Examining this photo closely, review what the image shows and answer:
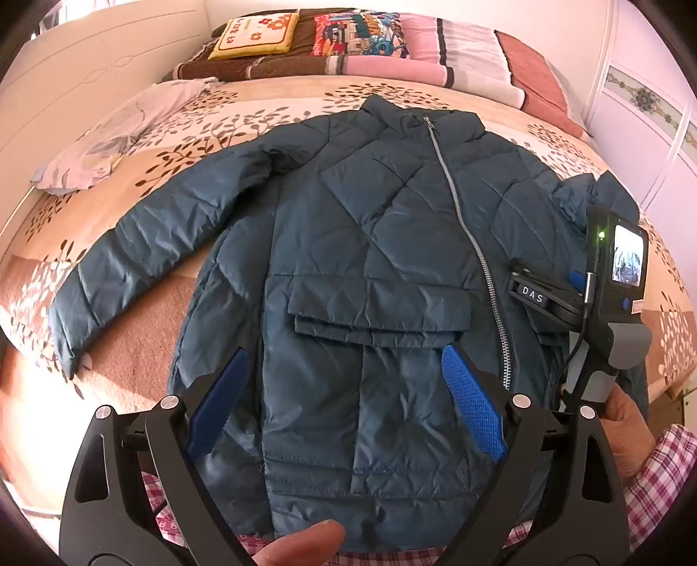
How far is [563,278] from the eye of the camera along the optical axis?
0.758 ft

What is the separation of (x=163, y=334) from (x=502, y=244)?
0.369 meters

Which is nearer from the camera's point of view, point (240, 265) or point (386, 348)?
point (386, 348)

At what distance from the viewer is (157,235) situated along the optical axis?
0.247m

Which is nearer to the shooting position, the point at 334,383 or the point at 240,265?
the point at 334,383

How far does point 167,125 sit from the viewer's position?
516 mm

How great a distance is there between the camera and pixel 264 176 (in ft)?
0.908

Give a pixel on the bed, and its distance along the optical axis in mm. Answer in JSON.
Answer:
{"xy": [270, 109], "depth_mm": 513}

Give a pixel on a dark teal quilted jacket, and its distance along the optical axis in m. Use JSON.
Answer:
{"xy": [370, 244], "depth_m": 0.245}

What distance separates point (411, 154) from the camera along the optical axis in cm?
35.4

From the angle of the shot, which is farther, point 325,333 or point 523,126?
point 523,126

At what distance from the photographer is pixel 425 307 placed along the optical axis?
20.1 centimetres

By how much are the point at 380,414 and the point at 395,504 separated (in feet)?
0.233

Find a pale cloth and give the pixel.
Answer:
(113, 139)

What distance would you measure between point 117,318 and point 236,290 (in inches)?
6.40

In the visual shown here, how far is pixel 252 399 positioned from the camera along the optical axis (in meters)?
0.168

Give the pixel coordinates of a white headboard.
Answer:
(87, 57)

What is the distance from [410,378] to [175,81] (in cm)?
114.2

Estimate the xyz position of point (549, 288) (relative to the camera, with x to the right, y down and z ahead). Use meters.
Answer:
(0.181, 0.008, 0.183)

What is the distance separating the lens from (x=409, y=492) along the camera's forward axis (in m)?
0.136

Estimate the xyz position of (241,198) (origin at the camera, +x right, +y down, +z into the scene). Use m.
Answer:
(-0.119, -0.093, 0.281)
